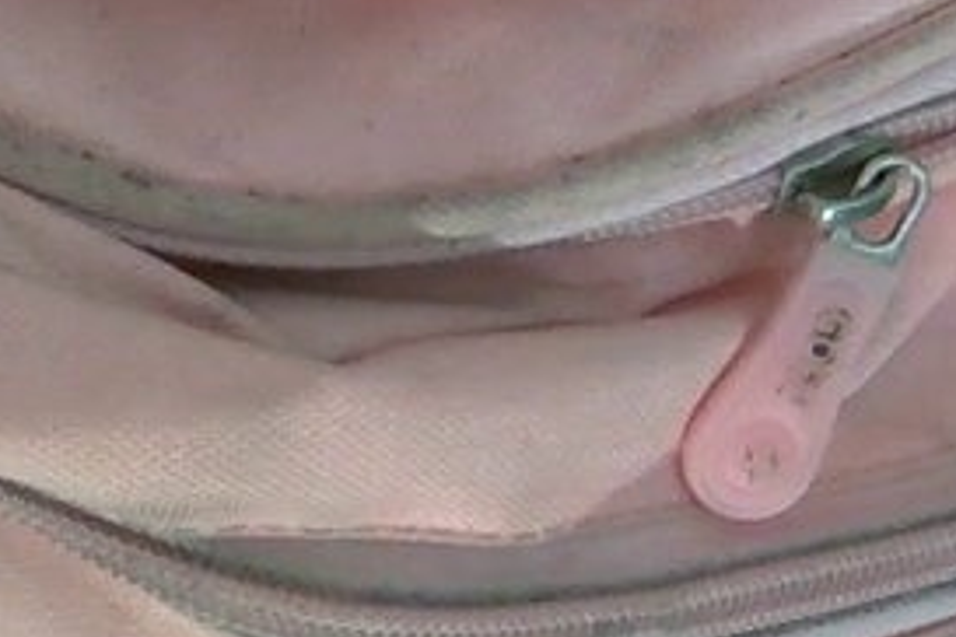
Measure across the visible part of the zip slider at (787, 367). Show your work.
Real size ≈ 3.9 cm
Edges: (729, 517), (875, 146)
Size in pixels = √((875 − 729)² + (517 − 146)²) = 399 px
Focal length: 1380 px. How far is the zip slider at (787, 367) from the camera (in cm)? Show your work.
Distance from the camera = focal length × real size / size in pixels = 1380 × 3.9 / 399 = 13.5 cm
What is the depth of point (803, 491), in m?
0.14
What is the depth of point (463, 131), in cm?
12.2
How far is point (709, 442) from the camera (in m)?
0.13
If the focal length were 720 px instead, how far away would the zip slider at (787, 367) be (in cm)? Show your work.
Distance from the camera = focal length × real size / size in pixels = 720 × 3.9 / 399 = 7.0 cm
